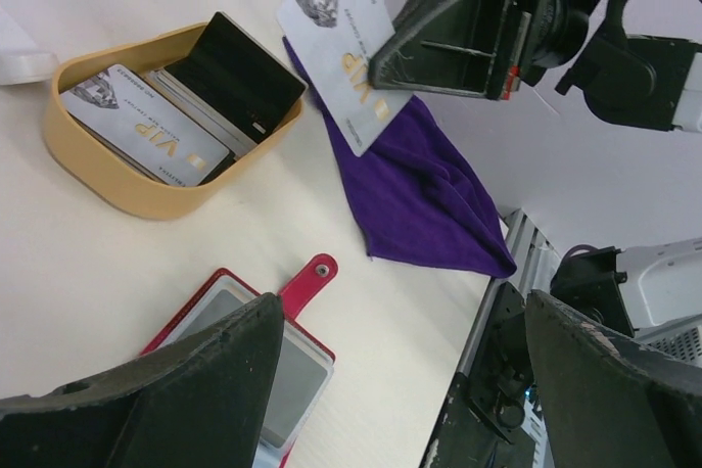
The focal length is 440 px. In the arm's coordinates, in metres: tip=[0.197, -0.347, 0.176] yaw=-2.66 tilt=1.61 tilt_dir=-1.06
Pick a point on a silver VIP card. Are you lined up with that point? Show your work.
Silver VIP card: at (138, 123)
Where the gripper would land, going straight down: (209, 436)
Offset right in the picture ≈ -0.109 m
Offset up in the picture ≈ 0.155 m
Picture right, in the arm's axes = (cos(yaw), sin(yaw)) = (cos(-2.66), sin(-2.66)) = (-0.886, -0.463)
Picture up, in the arm's axes = (-sin(yaw), cos(yaw)) = (0.463, -0.886)
Move = offset right × picture right + offset up × picture up = -0.109 × (-0.886, -0.463) + 0.155 × (0.463, -0.886) = (0.168, -0.087) m
New position = tip + move = (0.197, -0.347) + (0.168, -0.087) = (0.365, -0.434) m
Distance to move = √(0.168² + (-0.087)²) = 0.189 m
Lined up (within 0.02 m)? 0.189 ≥ 0.02, so no
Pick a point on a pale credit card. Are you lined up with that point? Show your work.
Pale credit card: at (336, 30)
Where the gripper would land, going straight down: (209, 436)
Offset right in the picture ≈ -0.051 m (as if seen from straight overhead; perspective puts the point's pixel right of the landing spot)
Offset up in the picture ≈ 0.114 m
Picture right, in the arm's axes = (cos(yaw), sin(yaw)) = (cos(-2.66), sin(-2.66)) = (-0.886, -0.463)
Picture up, in the arm's axes = (-sin(yaw), cos(yaw)) = (0.463, -0.886)
Move = offset right × picture right + offset up × picture up = -0.051 × (-0.886, -0.463) + 0.114 × (0.463, -0.886) = (0.098, -0.077) m
New position = tip + move = (0.197, -0.347) + (0.098, -0.077) = (0.295, -0.424) m
Distance to move = √(0.098² + (-0.077)²) = 0.125 m
Lined up (within 0.02 m)? 0.125 ≥ 0.02, so no
